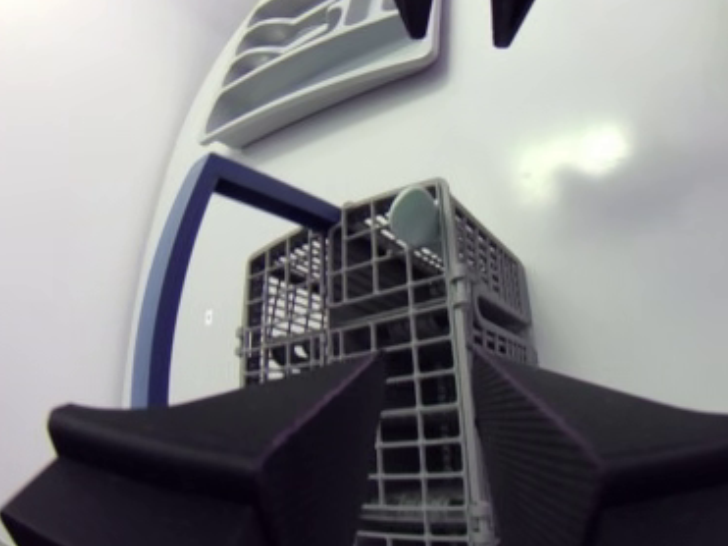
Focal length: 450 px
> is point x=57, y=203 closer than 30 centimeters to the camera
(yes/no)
no
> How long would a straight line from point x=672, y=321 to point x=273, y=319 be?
23.9 centimeters
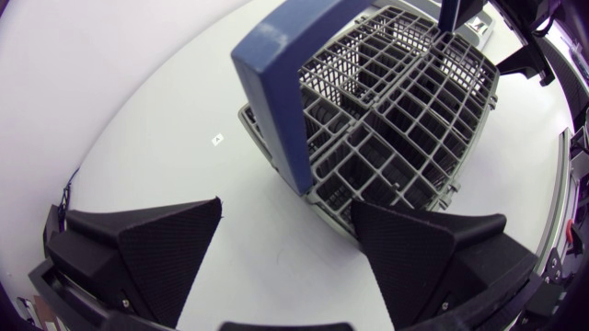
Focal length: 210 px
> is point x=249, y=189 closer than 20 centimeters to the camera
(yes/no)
no
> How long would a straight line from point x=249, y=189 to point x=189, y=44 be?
46.2 centimeters
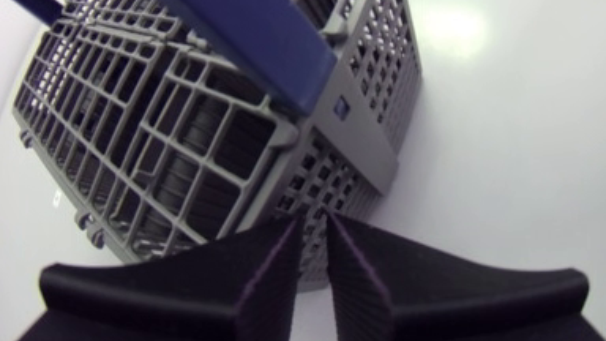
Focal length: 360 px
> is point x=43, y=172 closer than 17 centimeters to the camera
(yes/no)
no
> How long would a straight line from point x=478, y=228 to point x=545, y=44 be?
12.2 centimeters
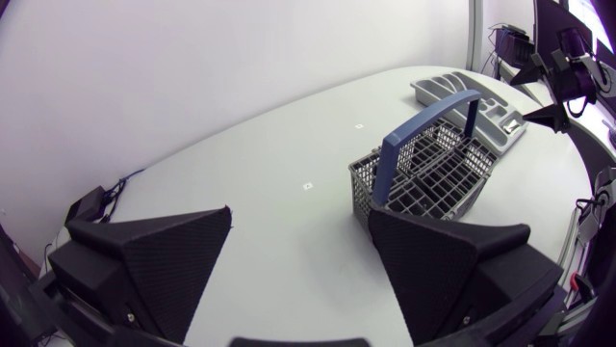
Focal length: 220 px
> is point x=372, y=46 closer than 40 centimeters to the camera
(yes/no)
no
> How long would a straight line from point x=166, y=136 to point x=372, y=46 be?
83.9 centimeters
